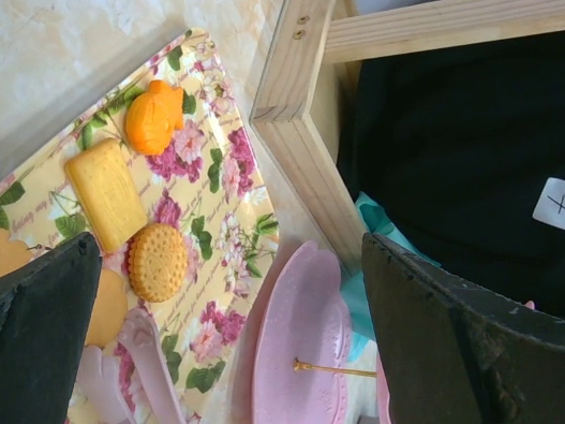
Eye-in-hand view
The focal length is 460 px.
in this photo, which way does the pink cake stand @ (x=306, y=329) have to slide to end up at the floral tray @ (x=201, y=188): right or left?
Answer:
Left
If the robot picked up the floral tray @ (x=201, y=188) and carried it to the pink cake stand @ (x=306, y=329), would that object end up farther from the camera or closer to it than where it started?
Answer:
Farther
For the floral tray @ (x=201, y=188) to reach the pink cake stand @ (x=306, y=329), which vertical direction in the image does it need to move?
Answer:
Down
